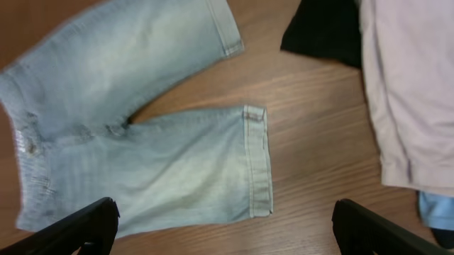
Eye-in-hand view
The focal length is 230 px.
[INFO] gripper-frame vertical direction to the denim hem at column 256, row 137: Down.
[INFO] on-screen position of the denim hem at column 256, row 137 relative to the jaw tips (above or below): Above.
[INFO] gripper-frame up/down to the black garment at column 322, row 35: 5cm up.
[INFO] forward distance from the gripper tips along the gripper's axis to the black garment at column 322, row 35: 31cm.
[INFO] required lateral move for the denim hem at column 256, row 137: Right.
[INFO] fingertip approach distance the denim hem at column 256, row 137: 28cm.
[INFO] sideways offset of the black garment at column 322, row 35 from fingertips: 15cm right.
